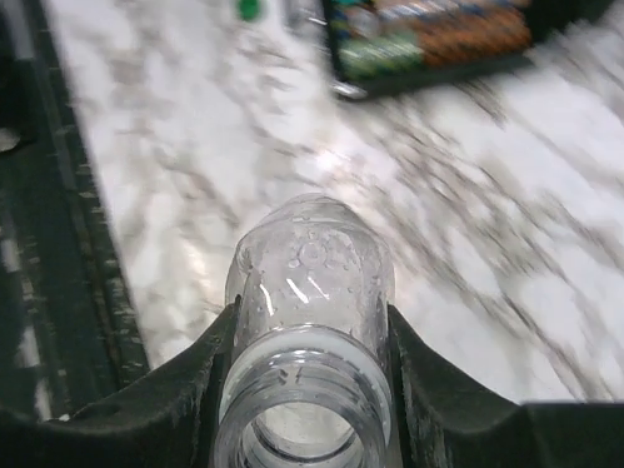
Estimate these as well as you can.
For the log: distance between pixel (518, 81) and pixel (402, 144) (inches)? 5.1 inches
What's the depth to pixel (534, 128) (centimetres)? 44.7 centimetres
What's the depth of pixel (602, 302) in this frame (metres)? 0.388 metres
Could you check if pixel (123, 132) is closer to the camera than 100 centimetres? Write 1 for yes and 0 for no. 1
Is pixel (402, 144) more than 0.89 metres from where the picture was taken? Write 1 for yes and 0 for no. 0
